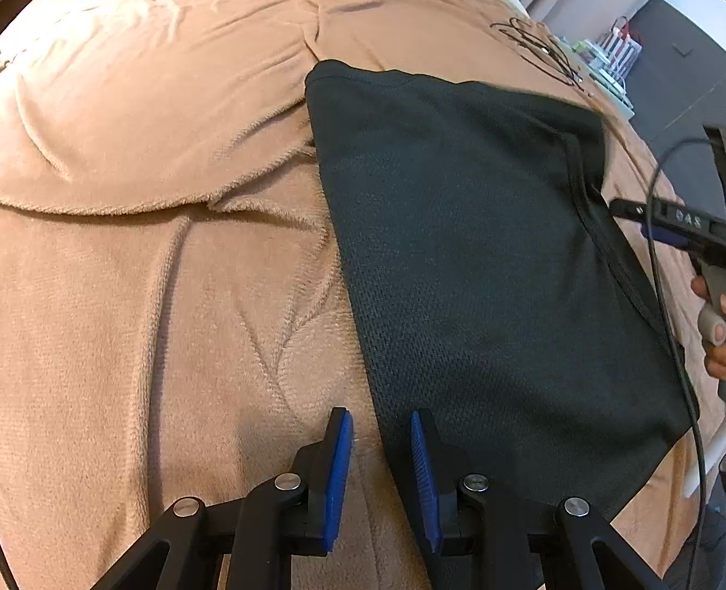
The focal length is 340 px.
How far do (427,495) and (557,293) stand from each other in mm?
140

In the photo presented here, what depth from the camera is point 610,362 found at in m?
0.16

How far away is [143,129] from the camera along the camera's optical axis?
13.9cm

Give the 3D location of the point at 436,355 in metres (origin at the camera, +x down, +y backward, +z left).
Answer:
(0.023, -0.124, -0.028)

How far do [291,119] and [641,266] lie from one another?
292 mm

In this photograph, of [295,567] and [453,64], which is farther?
[453,64]

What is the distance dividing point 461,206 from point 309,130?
3.60 inches

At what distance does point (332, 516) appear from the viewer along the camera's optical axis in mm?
66

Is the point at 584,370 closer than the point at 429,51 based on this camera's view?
Yes

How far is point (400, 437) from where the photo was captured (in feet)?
0.36

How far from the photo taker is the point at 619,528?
0.12m

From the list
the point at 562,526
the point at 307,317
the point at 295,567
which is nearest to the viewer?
the point at 562,526

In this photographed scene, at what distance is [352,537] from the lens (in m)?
0.09

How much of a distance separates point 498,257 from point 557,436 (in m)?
0.09

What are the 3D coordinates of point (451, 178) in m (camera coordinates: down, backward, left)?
(-0.066, -0.175, -0.049)

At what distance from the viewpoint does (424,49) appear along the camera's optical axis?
281 millimetres

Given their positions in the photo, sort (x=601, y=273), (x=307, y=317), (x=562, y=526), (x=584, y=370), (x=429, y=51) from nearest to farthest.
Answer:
(x=562, y=526) < (x=307, y=317) < (x=584, y=370) < (x=601, y=273) < (x=429, y=51)

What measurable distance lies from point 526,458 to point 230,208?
0.16 meters

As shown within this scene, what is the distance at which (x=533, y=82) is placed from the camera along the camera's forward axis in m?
0.36

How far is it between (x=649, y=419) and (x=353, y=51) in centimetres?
36.0

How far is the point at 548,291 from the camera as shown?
164 mm

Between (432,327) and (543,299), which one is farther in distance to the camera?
(543,299)

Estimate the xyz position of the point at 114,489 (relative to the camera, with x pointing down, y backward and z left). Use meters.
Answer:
(0.061, -0.074, 0.084)
